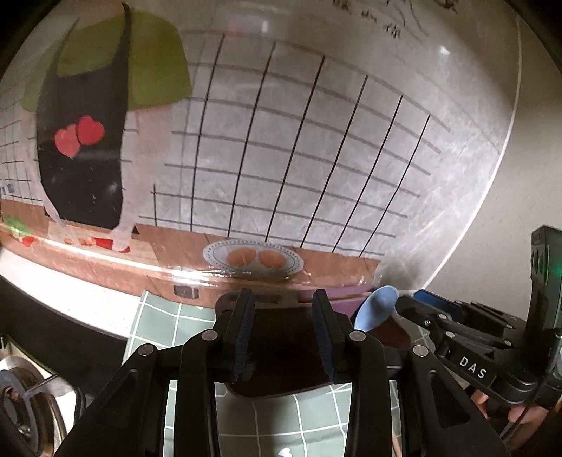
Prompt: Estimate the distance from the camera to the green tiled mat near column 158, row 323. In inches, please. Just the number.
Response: 8.7

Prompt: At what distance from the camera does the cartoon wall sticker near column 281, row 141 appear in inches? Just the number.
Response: 6.7

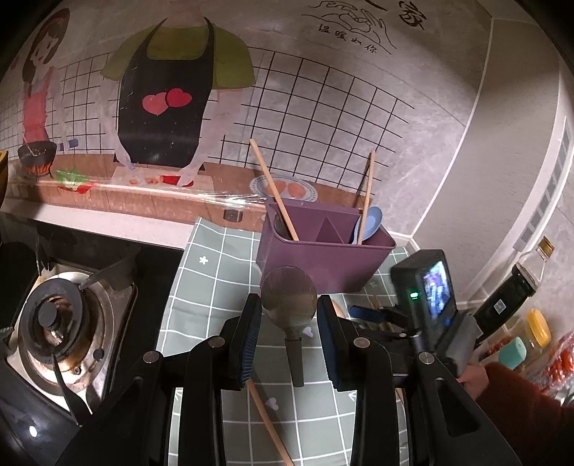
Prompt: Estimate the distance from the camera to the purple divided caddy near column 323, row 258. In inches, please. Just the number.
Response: 10.7

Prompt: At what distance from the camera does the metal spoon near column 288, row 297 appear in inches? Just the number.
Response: 4.9

